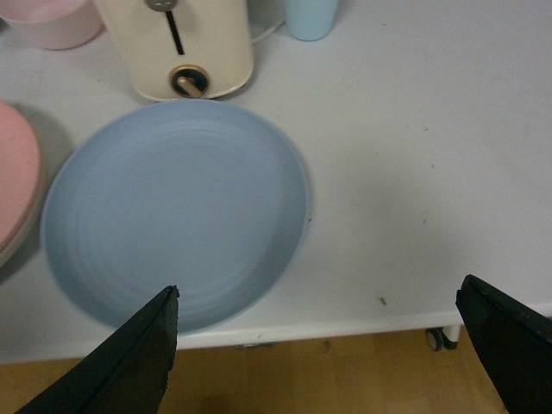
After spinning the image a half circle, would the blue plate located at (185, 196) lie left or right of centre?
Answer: right
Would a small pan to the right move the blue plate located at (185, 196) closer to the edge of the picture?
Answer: yes
